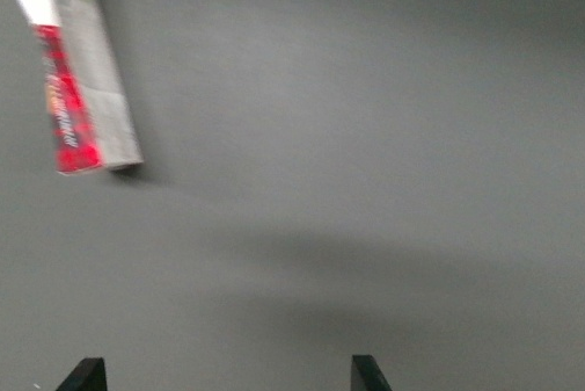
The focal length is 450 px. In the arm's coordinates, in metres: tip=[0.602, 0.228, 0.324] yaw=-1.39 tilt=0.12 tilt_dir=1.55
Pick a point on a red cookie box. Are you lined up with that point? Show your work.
Red cookie box: at (71, 63)
Where the gripper would land: (281, 225)
Gap right in the picture ≈ -0.173 m
Gap up in the picture ≈ 0.156 m
Picture right, in the arm's axes = (cos(yaw), sin(yaw)) = (cos(-1.39), sin(-1.39)) = (0.180, -0.984)
Picture up, in the arm's axes = (-sin(yaw), cos(yaw)) = (0.984, 0.180)
Move = gap right · picture right + gap up · picture up = -0.173 · (0.180, -0.984) + 0.156 · (0.984, 0.180) = (0.122, 0.198) m
Target = tip + move = (0.602, 0.228) + (0.122, 0.198) = (0.724, 0.426) m
Length of the move = √(0.122² + 0.198²) = 0.233 m
Lined up (within 0.02 m)? 0.233 ≥ 0.02, so no
